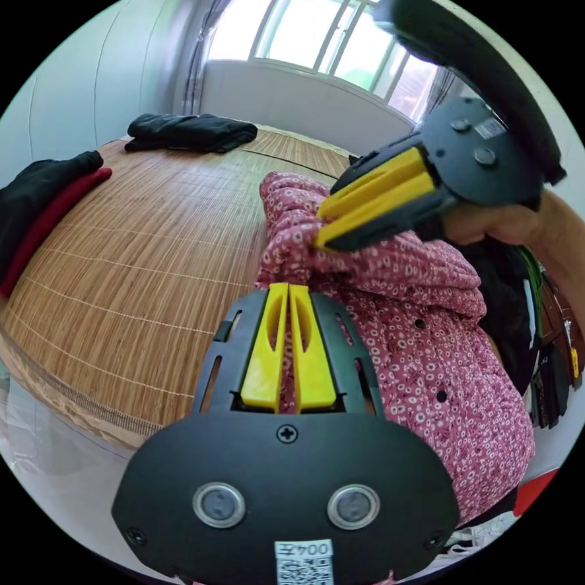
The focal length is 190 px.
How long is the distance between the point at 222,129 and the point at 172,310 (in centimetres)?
67.6

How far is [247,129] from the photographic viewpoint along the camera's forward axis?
606mm

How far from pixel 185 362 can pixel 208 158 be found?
0.600 metres

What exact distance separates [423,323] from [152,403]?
386mm

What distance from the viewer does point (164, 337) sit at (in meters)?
0.172

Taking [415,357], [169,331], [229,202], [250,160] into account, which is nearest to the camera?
[169,331]

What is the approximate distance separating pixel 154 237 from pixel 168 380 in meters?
0.224

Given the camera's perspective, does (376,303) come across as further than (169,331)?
Yes

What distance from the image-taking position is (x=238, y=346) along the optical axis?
0.258 ft

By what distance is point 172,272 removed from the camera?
22.0cm

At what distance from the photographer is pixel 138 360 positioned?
0.481 feet

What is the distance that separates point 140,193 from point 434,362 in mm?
647

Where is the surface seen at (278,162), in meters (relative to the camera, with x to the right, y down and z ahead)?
(-0.048, -0.471, 0.578)

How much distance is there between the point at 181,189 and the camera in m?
0.335

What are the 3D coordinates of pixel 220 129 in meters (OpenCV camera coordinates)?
(-0.253, -0.583, 0.476)

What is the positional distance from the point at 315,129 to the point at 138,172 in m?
2.033

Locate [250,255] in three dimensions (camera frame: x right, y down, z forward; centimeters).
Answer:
(-6.5, -5.8, 28.0)

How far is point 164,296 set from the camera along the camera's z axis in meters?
0.198

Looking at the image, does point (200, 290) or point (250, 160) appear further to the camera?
point (250, 160)

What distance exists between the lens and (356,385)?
0.067 meters

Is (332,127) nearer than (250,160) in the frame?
No

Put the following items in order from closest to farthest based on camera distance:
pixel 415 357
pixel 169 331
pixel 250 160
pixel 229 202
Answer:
1. pixel 169 331
2. pixel 415 357
3. pixel 229 202
4. pixel 250 160

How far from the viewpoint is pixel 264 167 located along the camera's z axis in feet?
1.694
